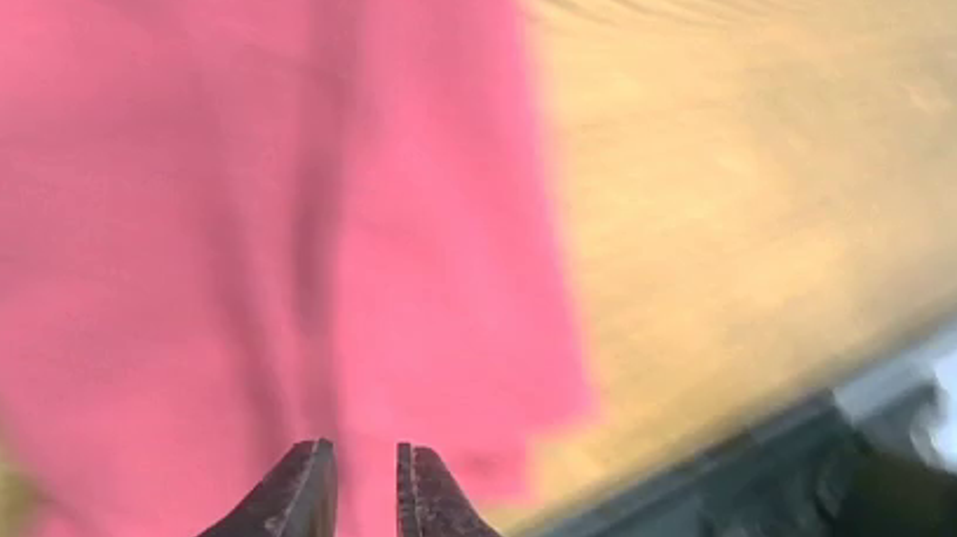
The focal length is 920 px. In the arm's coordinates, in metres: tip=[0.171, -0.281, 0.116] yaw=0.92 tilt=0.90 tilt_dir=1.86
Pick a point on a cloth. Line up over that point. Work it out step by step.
Cloth: at (219, 62)
Where the gripper would land: (135, 363)
Error right in the image ≈ 0.025 m
Error up in the image ≈ 0.073 m
Image right, in the arm's axes = (cos(yaw), sin(yaw)) = (cos(0.92), sin(0.92)) = (0.606, 0.796)
Image up, in the arm's axes = (-sin(yaw), cos(yaw)) = (-0.796, 0.606)
Move = error right * image right + error up * image up = 0.025 * (0.606, 0.796) + 0.073 * (-0.796, 0.606) = (-0.043, 0.064) m
Target = tip + move = (0.171, -0.281) + (-0.043, 0.064) = (0.128, -0.217) m
Length of the move = sqrt((-0.043)^2 + 0.064^2) = 0.077 m
Lined up before the move (within 0.02 m)? 0.077 >= 0.02, so no
